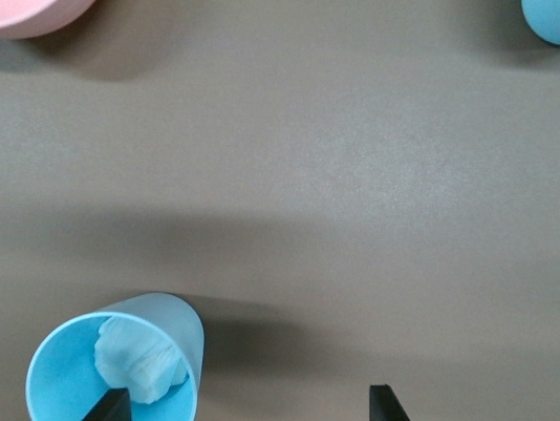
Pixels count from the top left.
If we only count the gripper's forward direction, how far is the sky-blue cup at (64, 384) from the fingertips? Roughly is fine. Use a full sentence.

The sky-blue cup at (64, 384) lies ahead of the gripper tips, along the gripper axis, by 2 inches.

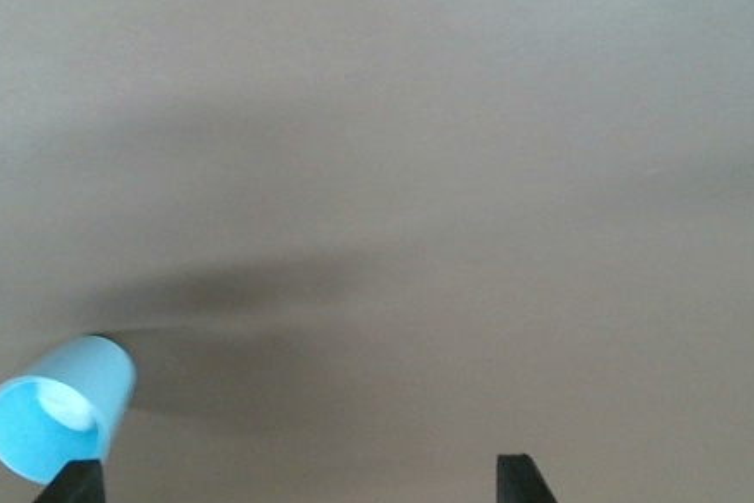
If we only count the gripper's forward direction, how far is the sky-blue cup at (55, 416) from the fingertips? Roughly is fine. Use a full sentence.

The sky-blue cup at (55, 416) lies ahead of the gripper tips, along the gripper axis, by 11 inches.

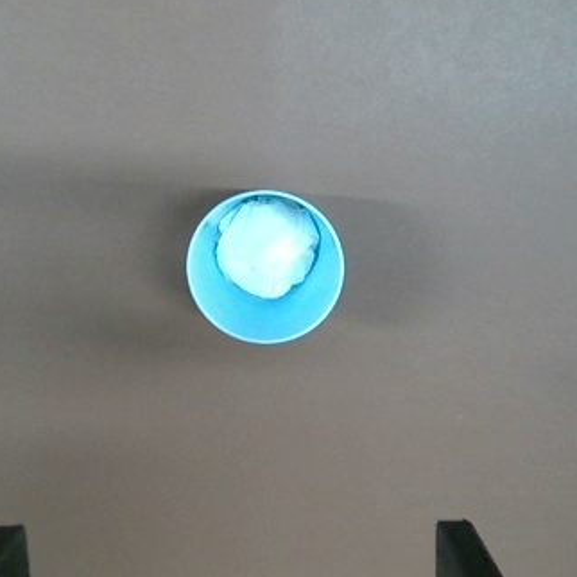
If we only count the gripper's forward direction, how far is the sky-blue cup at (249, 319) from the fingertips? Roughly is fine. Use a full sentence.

The sky-blue cup at (249, 319) lies ahead of the gripper tips, along the gripper axis, by 8 inches.

